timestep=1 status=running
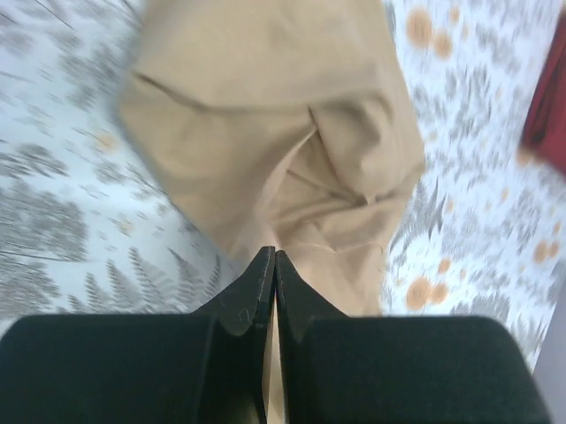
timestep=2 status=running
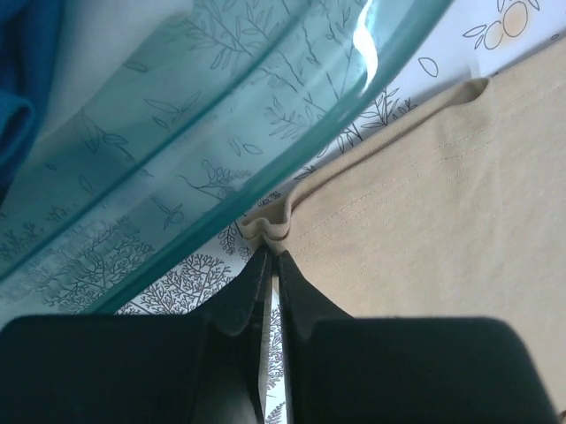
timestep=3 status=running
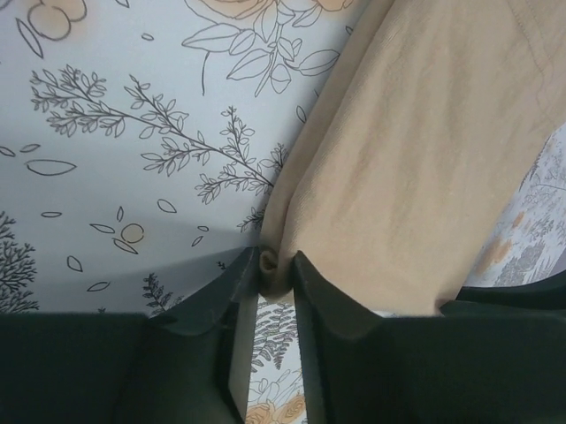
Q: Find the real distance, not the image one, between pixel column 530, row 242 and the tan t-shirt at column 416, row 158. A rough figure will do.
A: 359 mm.
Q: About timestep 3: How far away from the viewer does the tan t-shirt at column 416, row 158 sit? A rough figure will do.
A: 182 mm.
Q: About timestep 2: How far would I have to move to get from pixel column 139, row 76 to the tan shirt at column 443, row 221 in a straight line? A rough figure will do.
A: 150 mm.
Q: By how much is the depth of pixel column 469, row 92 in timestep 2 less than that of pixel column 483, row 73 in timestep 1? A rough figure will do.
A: 287 mm.
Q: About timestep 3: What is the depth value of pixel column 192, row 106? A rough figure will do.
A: 110 mm.
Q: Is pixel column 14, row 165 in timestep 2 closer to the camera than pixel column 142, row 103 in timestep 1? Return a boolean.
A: True
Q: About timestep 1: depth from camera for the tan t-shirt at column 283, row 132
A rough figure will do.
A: 285 mm.
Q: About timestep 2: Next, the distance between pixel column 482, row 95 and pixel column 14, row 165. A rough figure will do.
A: 175 mm.
